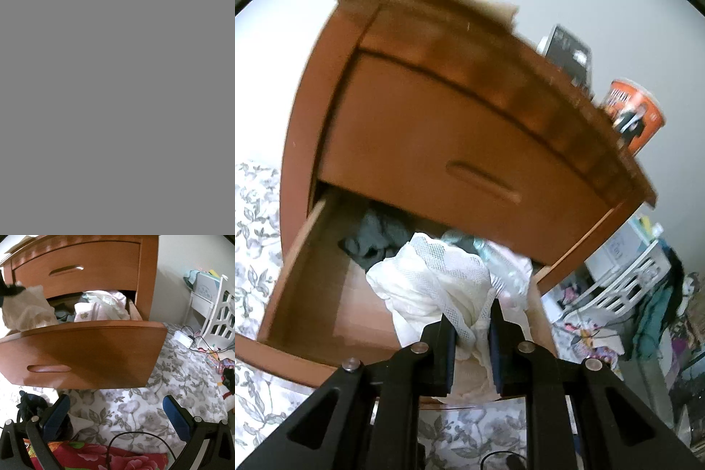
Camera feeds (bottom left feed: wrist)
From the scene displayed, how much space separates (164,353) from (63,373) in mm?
444

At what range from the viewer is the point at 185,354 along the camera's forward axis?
0.490 metres

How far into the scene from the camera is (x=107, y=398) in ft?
1.081

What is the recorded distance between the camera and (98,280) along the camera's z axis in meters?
0.248

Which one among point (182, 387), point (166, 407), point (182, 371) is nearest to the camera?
point (166, 407)

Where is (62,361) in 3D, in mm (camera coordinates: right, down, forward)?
(-87, 13, 160)

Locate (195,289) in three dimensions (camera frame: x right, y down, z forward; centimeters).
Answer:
(50.1, -42.4, 50.0)

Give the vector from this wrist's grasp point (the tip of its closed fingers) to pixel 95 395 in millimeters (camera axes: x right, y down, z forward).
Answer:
(-70, 89, 210)

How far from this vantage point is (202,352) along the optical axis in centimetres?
51.6

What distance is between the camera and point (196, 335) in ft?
2.132

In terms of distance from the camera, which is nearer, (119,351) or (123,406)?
(119,351)

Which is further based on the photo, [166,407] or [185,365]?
[185,365]

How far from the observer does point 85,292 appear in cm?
27.5

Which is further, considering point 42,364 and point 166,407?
point 42,364

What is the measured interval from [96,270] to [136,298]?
0.444ft

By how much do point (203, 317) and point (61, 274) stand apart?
1014mm

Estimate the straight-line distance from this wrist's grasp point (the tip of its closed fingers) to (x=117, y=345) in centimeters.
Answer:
6.1

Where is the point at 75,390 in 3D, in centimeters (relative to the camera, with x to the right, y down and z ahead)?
(-14.2, 12.6, 34.1)

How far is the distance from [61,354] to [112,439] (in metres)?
0.258

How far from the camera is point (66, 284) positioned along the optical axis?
0.242 metres

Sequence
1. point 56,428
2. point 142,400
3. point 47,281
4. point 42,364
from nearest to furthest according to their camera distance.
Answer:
1. point 56,428
2. point 42,364
3. point 47,281
4. point 142,400

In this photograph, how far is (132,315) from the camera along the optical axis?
26.2 centimetres

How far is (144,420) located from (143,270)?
421 mm

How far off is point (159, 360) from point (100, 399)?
11.46 inches

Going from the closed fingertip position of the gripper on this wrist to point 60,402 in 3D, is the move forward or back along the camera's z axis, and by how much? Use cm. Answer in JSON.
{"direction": "back", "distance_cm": 4.0}

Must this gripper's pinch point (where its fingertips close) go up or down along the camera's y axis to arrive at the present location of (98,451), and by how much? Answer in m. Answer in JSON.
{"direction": "down", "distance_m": 0.148}
